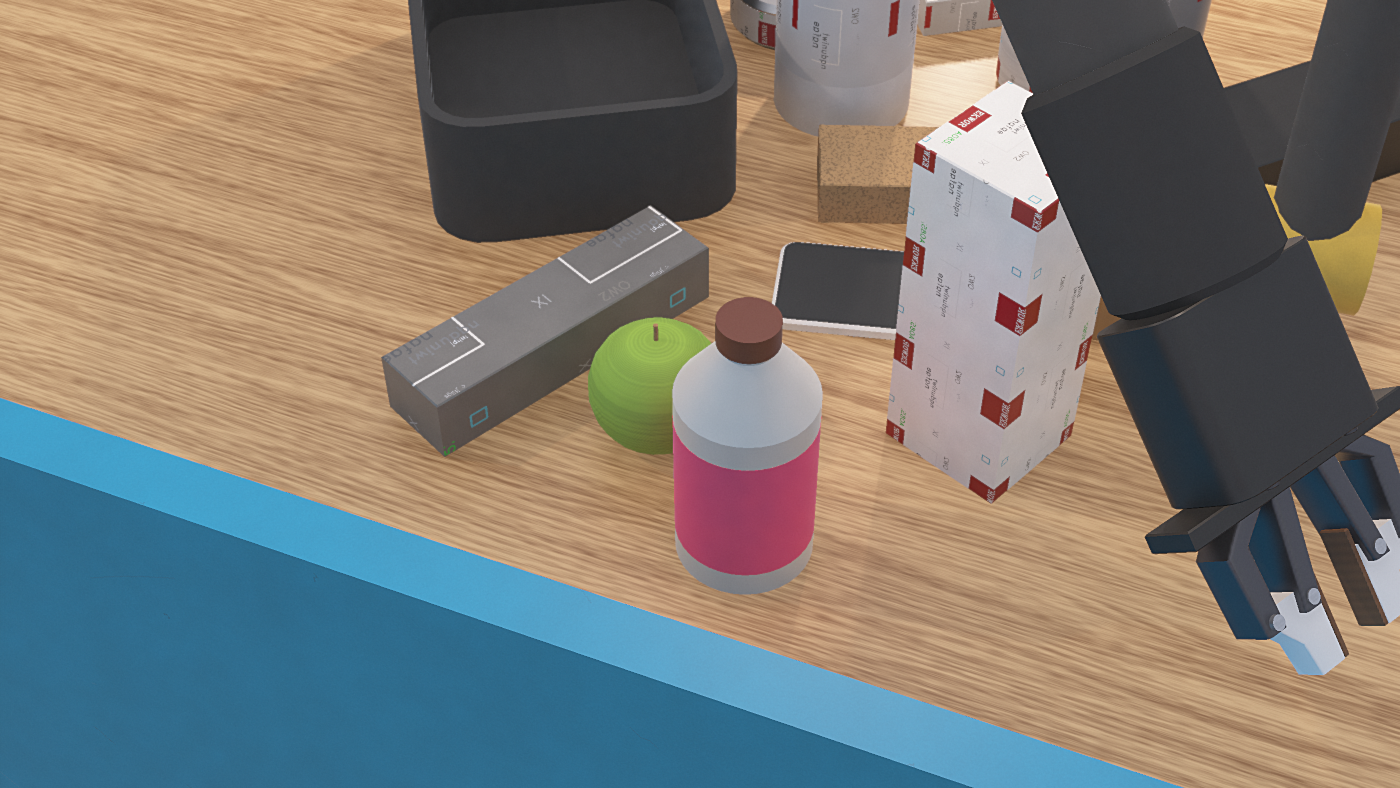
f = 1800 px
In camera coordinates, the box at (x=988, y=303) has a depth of 839mm.
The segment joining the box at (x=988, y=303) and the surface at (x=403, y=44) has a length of 535mm.
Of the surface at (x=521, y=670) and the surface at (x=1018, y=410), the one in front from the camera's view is the surface at (x=521, y=670).
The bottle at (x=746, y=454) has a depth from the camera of 808mm.
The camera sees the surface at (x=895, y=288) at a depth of 1024mm.
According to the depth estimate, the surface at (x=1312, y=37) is 1213mm from the camera.
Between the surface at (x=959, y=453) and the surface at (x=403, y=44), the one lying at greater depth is the surface at (x=403, y=44).
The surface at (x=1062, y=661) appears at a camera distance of 851mm.
